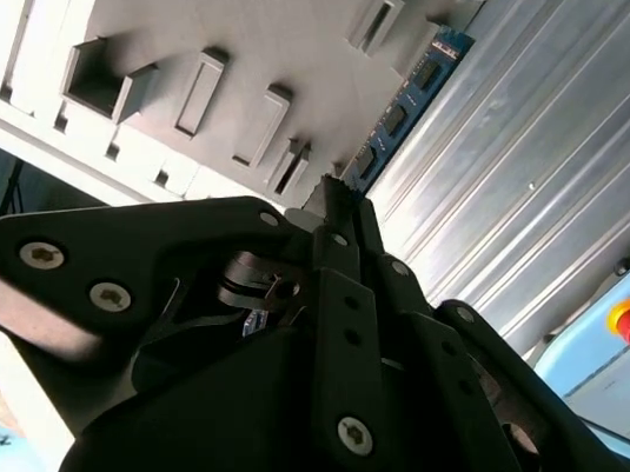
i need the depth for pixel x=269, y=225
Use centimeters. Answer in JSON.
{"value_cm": 11.6}

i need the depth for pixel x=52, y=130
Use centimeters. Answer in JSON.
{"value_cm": 33.5}

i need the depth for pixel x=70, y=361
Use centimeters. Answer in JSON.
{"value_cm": 7.1}

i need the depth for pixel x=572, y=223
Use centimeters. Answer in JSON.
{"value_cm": 36.1}

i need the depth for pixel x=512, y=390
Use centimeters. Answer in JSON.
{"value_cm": 10.6}

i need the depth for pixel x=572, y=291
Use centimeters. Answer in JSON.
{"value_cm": 39.1}

